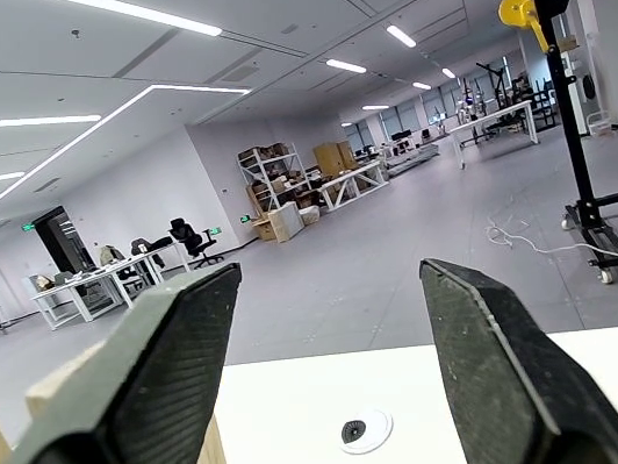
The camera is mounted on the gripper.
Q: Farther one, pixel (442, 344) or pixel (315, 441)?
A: Pixel (315, 441).
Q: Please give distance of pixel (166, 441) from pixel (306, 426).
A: Around 360 millimetres.
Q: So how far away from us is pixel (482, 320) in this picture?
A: Around 64 millimetres.
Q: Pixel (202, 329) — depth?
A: Around 77 millimetres.
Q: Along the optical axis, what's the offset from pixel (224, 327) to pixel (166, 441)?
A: Around -28 millimetres.
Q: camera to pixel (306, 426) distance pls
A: Around 376 millimetres.
